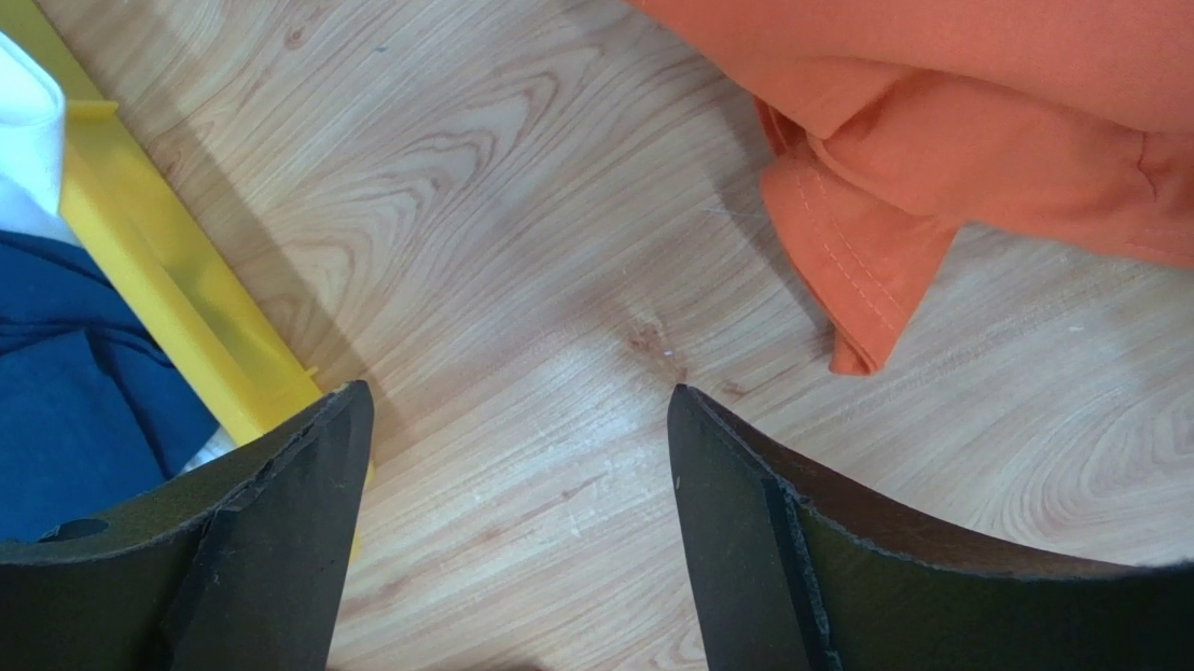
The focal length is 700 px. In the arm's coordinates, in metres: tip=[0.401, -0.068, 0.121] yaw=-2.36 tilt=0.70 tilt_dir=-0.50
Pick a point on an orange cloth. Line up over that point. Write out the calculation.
Orange cloth: pixel (975, 93)
Spot straight below the gripper: (593, 310)
Gap right in the image ≈ 0.106 m
Gap up in the image ≈ 0.073 m
Image right, in the arm's axes = (cos(yaw), sin(yaw)) = (cos(-2.36), sin(-2.36)) = (-0.710, -0.704)
Image up, in the arm's axes = (-sin(yaw), cos(yaw)) = (0.704, -0.710)
Move = gap right × image right + gap up × image up = 0.106 × (-0.710, -0.704) + 0.073 × (0.704, -0.710) = (-0.024, -0.126) m
New position = tip + move = (0.401, -0.068) + (-0.024, -0.126) = (0.377, -0.194) m
Length of the move = √((-0.024)² + (-0.126)²) = 0.128 m
Lined up before moving (within 0.02 m)? 0.128 ≥ 0.02, so no
